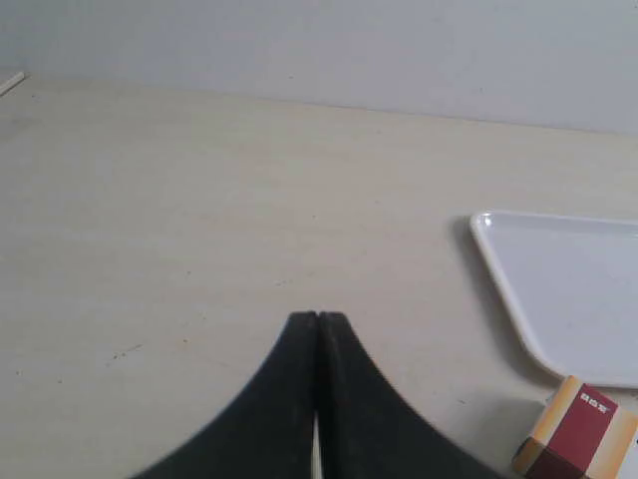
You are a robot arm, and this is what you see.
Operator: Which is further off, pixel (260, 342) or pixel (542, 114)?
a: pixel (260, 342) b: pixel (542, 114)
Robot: b
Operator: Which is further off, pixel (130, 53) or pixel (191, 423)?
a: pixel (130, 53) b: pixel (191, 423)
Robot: a
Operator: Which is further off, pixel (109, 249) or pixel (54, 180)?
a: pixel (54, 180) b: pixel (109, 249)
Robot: a
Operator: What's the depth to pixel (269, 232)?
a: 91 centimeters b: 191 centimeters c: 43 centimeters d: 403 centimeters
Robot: c
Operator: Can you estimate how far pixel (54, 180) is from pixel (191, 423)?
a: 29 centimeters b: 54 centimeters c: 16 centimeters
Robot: a
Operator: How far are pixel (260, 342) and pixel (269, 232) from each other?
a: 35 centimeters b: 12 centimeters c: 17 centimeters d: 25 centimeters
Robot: b
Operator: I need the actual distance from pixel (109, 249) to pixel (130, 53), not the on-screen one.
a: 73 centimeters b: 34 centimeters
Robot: b
